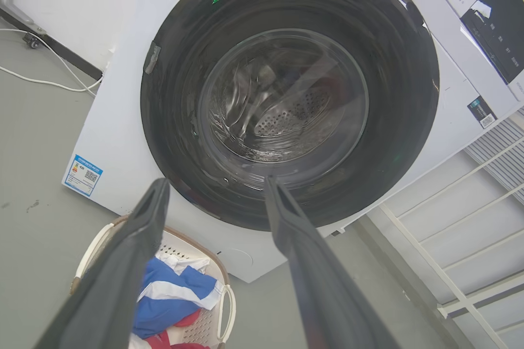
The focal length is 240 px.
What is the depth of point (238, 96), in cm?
45.4
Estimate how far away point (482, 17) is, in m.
0.340
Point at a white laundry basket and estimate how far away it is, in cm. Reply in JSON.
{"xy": [204, 332], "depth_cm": 48.8}
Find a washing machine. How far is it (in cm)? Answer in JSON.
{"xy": [327, 93], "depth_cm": 42.6}
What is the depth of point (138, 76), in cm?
41.5
